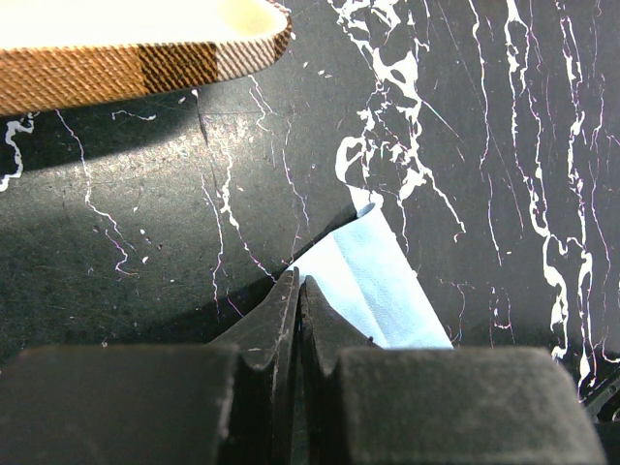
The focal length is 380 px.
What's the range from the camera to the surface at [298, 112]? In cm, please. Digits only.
15.2

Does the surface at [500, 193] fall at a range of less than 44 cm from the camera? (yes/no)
Yes.

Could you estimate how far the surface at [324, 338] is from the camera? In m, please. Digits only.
0.083

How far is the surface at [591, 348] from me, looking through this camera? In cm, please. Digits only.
28.4

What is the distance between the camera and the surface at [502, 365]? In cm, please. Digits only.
3.3

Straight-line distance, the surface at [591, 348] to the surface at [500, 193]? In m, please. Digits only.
0.165

